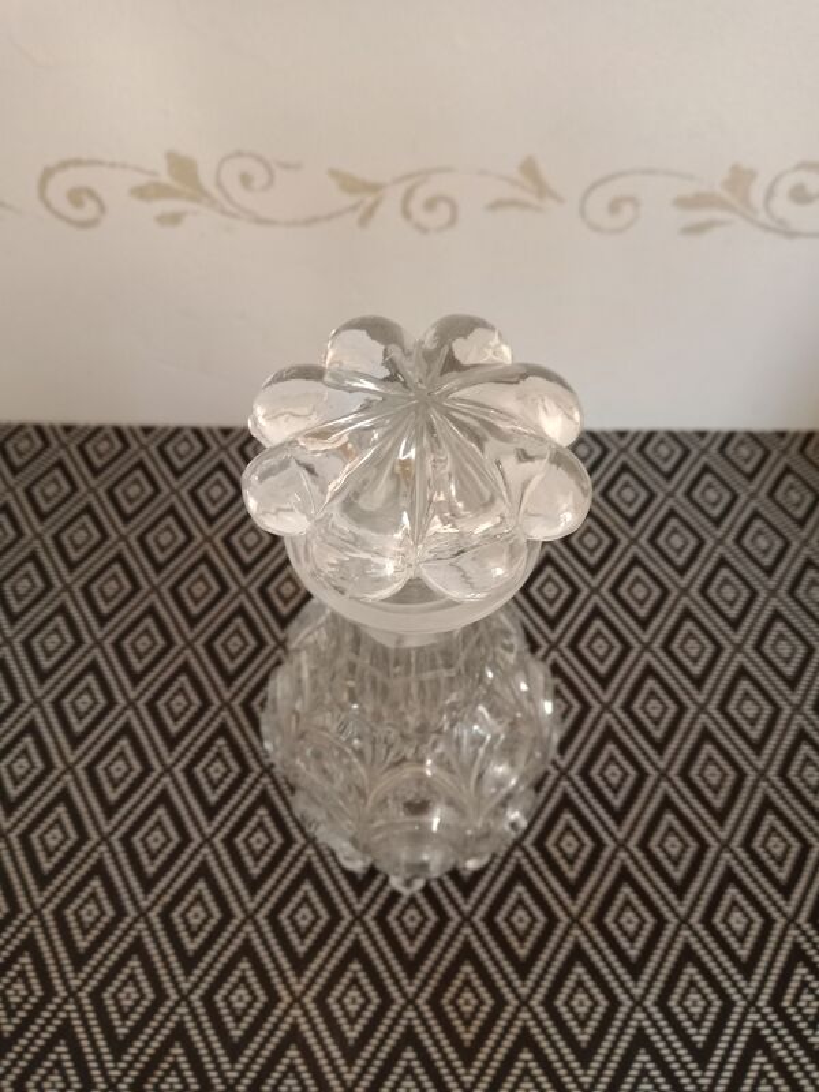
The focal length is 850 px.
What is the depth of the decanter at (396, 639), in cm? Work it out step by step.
Opposite edges: (392, 321), (411, 892)
Real span ≈ 17.6 cm
Span in the image = √((411 - 392)² + (892 - 321)²) = 571 px
Depth = focal length × real span / span in the image = 850 × 17.6 / 571 = 26.2 cm
